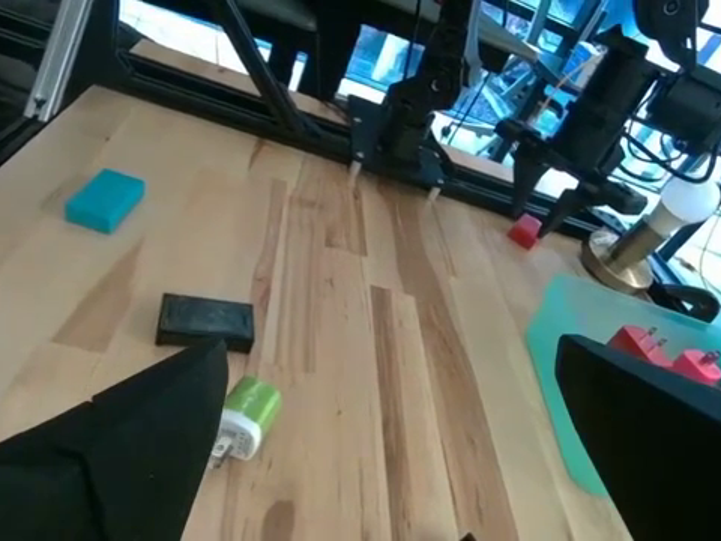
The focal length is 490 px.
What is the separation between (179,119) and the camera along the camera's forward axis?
54.2cm

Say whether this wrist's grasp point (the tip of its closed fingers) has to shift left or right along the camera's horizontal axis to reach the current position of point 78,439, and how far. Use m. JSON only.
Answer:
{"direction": "left", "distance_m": 0.046}

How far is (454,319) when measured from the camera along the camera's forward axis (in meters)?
0.453

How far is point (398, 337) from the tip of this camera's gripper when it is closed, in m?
0.299

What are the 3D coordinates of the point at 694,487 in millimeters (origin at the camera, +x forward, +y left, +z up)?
(71, -49, -32)

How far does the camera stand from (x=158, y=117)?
20.74 inches

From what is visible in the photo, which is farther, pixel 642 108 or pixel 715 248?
pixel 715 248

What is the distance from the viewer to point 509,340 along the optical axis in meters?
0.458

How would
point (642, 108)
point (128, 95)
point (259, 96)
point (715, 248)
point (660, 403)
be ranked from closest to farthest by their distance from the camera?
point (660, 403), point (642, 108), point (128, 95), point (259, 96), point (715, 248)

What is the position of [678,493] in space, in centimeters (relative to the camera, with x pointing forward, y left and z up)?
(7.4, -4.8, -3.4)

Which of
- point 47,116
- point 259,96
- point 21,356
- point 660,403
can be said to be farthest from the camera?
point 259,96

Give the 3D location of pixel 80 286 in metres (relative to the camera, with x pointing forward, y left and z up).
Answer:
(0.326, 0.190, -0.011)

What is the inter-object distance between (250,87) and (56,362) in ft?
1.538

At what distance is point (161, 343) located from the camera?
312 millimetres

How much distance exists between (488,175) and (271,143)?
1.073 ft

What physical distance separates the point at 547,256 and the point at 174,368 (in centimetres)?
60.3

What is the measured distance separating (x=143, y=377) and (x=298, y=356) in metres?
0.272

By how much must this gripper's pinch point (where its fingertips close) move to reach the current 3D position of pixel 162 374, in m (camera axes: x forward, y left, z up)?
(-0.026, 0.044, 0.001)

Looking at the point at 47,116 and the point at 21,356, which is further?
the point at 47,116

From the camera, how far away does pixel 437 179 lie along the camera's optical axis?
0.618 metres

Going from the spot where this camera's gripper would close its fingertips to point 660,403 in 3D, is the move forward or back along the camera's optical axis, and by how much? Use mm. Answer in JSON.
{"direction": "back", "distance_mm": 33}

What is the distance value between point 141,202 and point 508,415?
35.1 centimetres

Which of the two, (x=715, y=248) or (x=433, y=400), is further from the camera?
(x=715, y=248)

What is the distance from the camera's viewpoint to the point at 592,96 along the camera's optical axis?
50.5 centimetres

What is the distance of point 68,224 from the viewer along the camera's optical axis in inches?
14.26

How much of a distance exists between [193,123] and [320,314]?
0.300m

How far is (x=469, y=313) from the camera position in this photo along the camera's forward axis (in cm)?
46.8
